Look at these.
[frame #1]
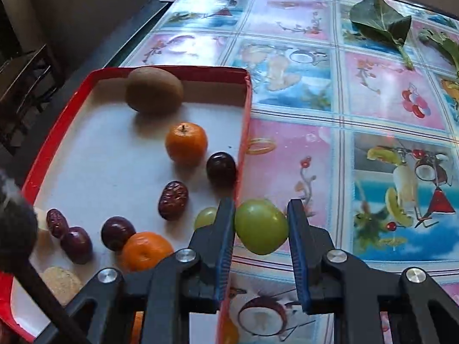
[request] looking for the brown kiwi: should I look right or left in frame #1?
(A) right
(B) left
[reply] (B)
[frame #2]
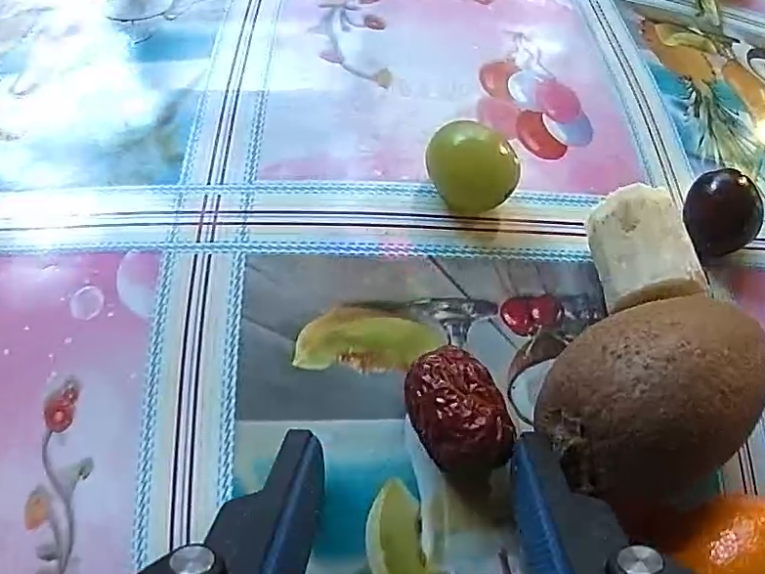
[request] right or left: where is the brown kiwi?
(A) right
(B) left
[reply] (A)
